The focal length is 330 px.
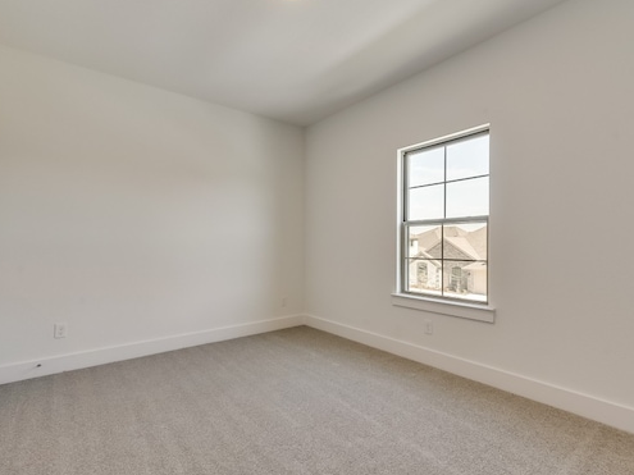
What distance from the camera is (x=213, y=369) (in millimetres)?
2935

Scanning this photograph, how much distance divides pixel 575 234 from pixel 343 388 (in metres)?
1.96

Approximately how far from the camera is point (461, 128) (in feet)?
9.41

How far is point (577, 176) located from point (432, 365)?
6.16 feet

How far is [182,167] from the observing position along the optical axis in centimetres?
358

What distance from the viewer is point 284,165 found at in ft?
14.7

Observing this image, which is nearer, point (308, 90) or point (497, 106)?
point (497, 106)

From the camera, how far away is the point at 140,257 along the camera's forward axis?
10.8ft

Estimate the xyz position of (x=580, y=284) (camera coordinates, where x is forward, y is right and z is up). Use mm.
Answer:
(2234, 1735, -315)

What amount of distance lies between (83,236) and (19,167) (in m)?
0.72

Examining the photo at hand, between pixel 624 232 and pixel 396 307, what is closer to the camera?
pixel 624 232

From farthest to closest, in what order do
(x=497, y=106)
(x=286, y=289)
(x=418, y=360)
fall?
(x=286, y=289)
(x=418, y=360)
(x=497, y=106)

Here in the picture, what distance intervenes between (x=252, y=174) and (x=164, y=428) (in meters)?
2.92

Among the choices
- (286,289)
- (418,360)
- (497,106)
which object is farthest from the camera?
(286,289)

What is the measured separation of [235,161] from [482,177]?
8.78ft

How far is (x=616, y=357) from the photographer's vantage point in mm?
2084

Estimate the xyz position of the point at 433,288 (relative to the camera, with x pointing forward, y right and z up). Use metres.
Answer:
(3.20, 1.11, -0.49)

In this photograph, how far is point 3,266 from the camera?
8.65 ft

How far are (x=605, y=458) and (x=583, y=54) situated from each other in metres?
2.42

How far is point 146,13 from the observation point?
2.35 meters

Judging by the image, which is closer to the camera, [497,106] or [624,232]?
[624,232]

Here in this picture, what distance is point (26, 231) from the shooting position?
2.73m

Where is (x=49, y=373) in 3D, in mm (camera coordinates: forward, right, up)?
(2766, -2295, -1165)
